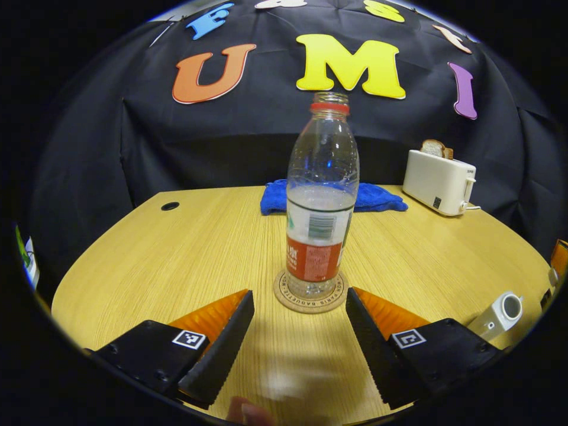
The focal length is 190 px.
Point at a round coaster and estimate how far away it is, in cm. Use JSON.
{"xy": [303, 305], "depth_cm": 18.4}
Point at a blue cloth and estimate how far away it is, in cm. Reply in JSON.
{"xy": [377, 200], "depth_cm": 39.6}
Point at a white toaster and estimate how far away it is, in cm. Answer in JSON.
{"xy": [439, 178], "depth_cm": 34.9}
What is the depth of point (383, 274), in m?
0.230
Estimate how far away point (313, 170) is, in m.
0.127
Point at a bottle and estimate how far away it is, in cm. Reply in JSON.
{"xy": [324, 161], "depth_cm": 12.3}
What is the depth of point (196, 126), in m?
0.448
